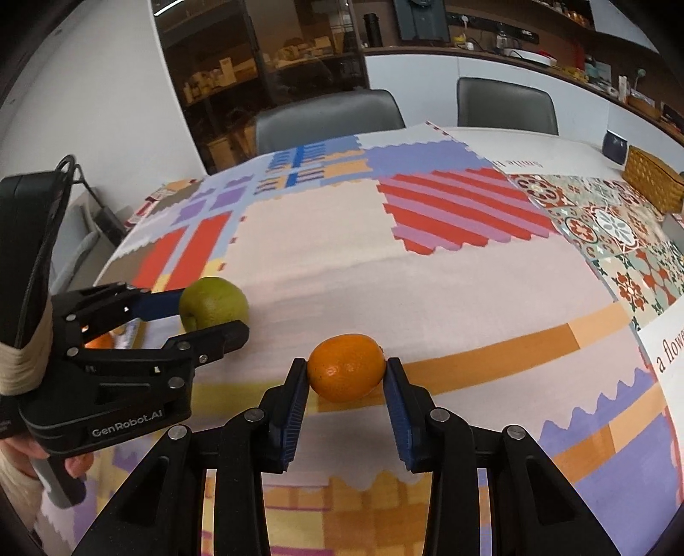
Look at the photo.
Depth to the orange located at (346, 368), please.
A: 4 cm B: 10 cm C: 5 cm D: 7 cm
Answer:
B
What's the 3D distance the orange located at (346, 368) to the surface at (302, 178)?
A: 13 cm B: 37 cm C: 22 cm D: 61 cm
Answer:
B
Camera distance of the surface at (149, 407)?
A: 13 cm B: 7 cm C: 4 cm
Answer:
B
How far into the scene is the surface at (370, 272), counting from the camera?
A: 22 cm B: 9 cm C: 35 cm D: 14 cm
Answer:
A
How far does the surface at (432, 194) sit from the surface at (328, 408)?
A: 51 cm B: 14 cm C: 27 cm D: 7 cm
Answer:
C
